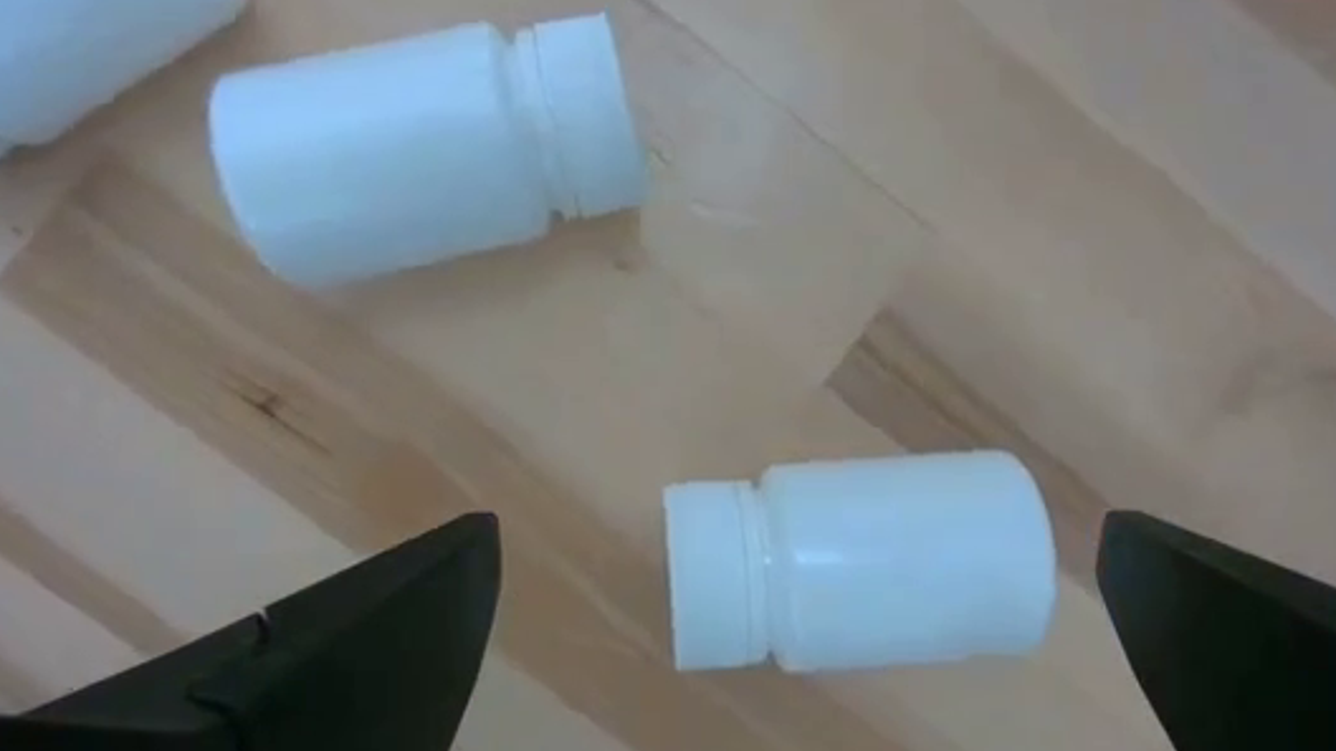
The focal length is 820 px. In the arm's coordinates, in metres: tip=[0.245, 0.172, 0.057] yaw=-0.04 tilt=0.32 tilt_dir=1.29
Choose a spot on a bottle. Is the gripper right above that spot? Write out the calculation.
Bottle: pixel (864, 562)
Where the gripper would land: (764, 490)
Gap right in the picture ≈ 0.017 m
Gap up in the picture ≈ -0.011 m
Picture right, in the arm's axes = (cos(yaw), sin(yaw)) = (cos(-0.04), sin(-0.04)) = (0.999, -0.040)
Picture up, in the arm's axes = (-sin(yaw), cos(yaw)) = (0.040, 0.999)
Move = gap right × picture right + gap up × picture up = 0.017 × (0.999, -0.040) + (-0.011) × (0.040, 0.999) = (0.017, -0.012) m
Goal = tip + move = (0.245, 0.172) + (0.017, -0.012) = (0.262, 0.160) m
Distance to move = √(0.017² + (-0.012)²) = 0.021 m
Lined up (within 0.02 m)? 0.021 ≥ 0.02, so no
